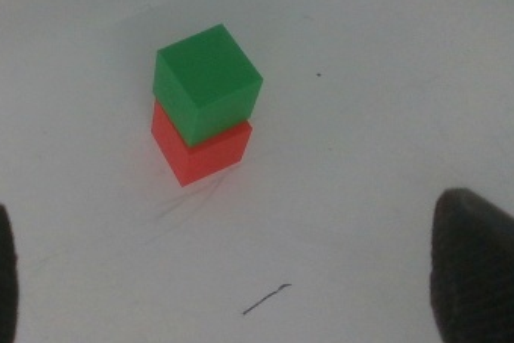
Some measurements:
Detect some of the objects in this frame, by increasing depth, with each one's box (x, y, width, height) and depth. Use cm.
1. green cube: [153, 24, 110, 123]; 43.5 cm
2. red cube: [151, 101, 101, 85]; 47.9 cm

